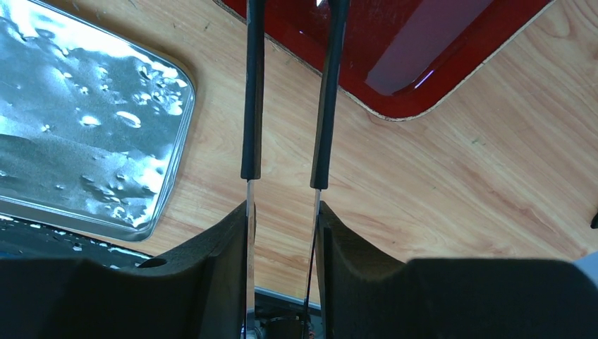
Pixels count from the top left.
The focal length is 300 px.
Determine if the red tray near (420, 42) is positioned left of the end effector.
no

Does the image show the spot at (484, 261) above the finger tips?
no

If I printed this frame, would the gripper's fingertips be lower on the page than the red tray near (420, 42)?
yes

